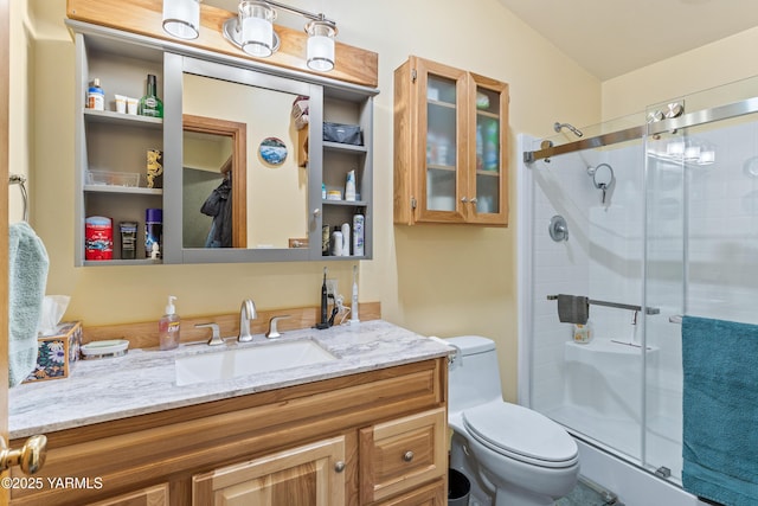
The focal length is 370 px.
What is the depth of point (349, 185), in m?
1.605
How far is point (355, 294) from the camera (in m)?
1.695
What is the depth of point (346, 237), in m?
1.590
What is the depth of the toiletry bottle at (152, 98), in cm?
125.7
